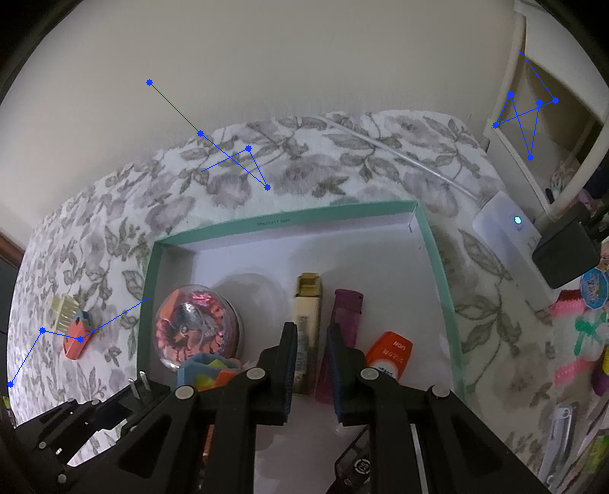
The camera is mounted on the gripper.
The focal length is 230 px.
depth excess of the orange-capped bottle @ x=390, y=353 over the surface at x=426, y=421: 7.3 cm
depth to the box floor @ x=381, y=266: 17.3 cm
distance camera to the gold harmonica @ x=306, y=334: 14.0 cm
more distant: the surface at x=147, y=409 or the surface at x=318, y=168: the surface at x=318, y=168
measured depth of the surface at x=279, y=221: 17.7 cm
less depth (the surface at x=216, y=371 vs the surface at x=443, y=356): the surface at x=216, y=371
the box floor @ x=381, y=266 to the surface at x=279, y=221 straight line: 8.5 cm
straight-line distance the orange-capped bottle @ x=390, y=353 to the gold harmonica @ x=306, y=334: 5.3 cm
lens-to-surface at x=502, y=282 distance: 15.5 cm
